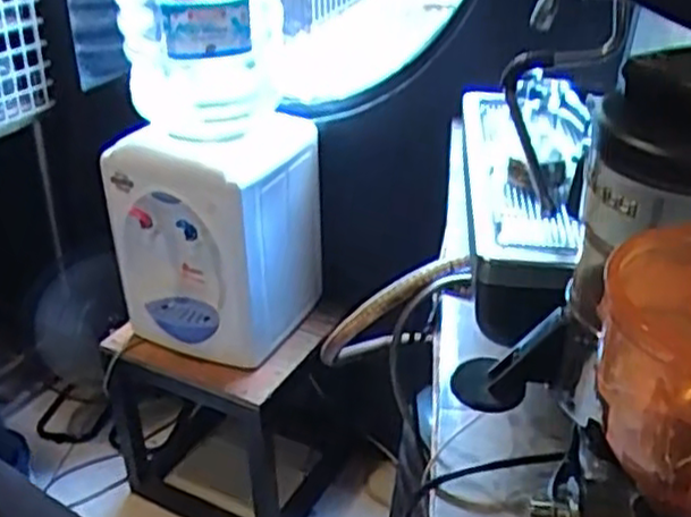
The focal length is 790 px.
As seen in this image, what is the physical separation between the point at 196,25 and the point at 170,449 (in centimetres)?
125.3

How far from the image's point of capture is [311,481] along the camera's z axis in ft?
6.75

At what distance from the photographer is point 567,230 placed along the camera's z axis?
74.4 centimetres

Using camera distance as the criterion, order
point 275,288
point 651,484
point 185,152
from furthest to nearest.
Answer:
point 275,288 → point 185,152 → point 651,484

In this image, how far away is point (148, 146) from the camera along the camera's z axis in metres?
1.38

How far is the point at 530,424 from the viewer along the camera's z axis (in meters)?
0.76

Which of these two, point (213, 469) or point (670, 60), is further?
point (213, 469)

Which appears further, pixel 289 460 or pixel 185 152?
pixel 289 460

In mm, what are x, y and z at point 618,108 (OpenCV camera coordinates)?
(160, -88, 463)

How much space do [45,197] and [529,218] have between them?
1396 millimetres

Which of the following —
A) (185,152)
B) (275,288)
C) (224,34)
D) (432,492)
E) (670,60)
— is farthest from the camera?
(275,288)

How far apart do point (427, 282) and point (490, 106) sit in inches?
8.78

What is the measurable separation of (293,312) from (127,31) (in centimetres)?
61.3

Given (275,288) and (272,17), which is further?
(275,288)

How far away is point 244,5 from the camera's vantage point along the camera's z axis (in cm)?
117.6

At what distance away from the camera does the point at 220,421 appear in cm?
203.5

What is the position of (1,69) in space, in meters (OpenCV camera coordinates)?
(-0.687, -0.378, 1.596)

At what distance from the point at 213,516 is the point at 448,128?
1024 millimetres

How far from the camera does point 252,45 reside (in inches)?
49.18

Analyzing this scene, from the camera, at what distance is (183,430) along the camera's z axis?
2.09m

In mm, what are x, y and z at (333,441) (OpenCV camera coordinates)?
(-31, 462, 1998)

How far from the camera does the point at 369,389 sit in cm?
188.1

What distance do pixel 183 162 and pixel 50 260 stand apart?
0.72 meters
